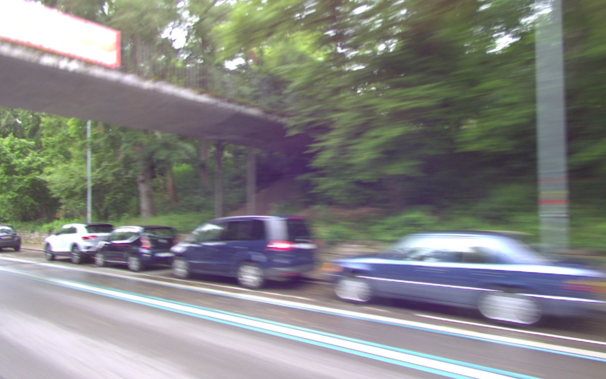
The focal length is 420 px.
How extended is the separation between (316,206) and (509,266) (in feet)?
38.4

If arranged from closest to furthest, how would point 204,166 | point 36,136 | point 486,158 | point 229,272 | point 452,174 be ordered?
point 229,272 → point 452,174 → point 486,158 → point 204,166 → point 36,136

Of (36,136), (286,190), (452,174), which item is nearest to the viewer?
(452,174)

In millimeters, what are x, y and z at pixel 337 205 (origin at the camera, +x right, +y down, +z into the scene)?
(1399, 653, 17083)

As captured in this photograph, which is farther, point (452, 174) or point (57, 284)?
point (452, 174)

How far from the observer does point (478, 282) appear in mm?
6546

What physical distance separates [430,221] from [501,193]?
1974 millimetres

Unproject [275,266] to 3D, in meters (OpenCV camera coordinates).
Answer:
(-0.61, 1.69, 9.51)

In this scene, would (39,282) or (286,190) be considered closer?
(39,282)

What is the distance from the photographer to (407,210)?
13.7 meters

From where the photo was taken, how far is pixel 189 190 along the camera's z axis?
2806cm

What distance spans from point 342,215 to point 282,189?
6064mm

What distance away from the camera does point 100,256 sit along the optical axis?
14.9 metres

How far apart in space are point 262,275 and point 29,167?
2611 cm

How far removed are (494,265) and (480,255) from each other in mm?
267

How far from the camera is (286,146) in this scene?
19.7 meters

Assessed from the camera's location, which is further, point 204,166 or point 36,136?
point 36,136

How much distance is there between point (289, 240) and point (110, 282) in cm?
528

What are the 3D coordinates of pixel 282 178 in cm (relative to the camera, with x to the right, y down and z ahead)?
(-114, -58, 2353)

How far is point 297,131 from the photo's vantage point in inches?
630

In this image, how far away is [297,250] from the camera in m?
9.81

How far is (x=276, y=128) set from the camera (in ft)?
54.8

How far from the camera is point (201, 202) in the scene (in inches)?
947
